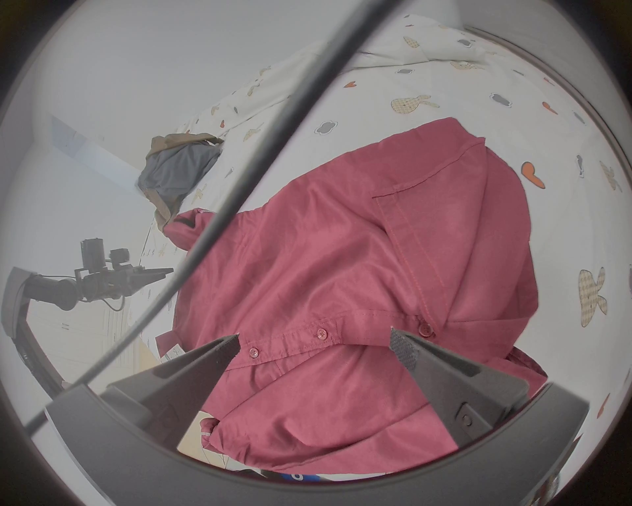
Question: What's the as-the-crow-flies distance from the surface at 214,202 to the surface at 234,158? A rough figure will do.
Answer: 16 centimetres

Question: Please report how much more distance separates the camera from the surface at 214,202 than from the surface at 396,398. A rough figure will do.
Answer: Roughly 28 centimetres farther from the camera.

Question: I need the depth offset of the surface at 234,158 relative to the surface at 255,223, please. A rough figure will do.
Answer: 17 centimetres, approximately.

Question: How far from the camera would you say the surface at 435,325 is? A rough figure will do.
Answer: It's 11 centimetres away.

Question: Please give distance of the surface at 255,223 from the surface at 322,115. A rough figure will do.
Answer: The distance is about 27 centimetres.

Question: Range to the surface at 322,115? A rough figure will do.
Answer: It's about 30 centimetres away.

